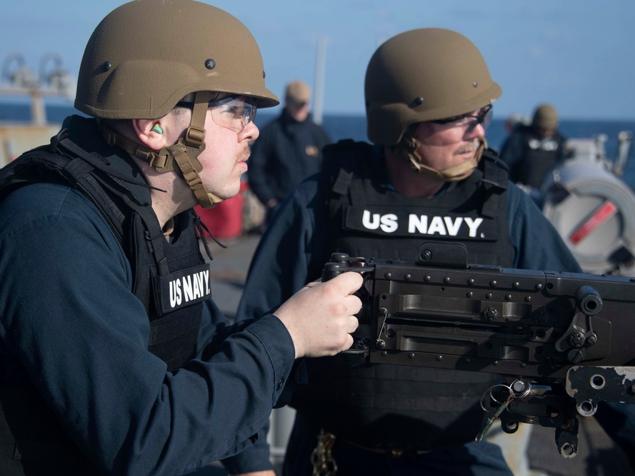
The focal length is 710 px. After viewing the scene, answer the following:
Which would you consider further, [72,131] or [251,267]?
[251,267]

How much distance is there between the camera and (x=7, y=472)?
1708mm

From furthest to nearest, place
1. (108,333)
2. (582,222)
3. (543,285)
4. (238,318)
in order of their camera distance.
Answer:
(582,222) > (238,318) > (543,285) > (108,333)

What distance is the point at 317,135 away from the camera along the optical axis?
874 cm

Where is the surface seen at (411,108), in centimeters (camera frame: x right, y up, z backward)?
(39, 53, -291)

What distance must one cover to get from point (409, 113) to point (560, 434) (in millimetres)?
1420

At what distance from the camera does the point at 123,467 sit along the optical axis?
5.16ft

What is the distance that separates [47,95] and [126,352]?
2105cm

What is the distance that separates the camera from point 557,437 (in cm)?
204

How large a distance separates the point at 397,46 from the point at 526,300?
1469 mm

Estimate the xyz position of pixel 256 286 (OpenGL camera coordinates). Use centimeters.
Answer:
(-25, -20, -285)

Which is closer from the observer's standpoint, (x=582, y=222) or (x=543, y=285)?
(x=543, y=285)

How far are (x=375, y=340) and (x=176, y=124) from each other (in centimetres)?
83

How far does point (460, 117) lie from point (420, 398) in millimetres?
1142

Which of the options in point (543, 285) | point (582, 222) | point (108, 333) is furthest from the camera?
point (582, 222)

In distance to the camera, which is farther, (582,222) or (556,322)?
(582,222)

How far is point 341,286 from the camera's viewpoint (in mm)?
1932

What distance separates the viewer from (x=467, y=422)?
269 centimetres

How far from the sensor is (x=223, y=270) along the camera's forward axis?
9.99 metres

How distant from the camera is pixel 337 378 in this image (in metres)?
2.73

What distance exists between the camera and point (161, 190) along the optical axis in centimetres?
201

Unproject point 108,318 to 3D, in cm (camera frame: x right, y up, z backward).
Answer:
(-47, -18, -160)

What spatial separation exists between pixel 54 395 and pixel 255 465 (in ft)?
3.66
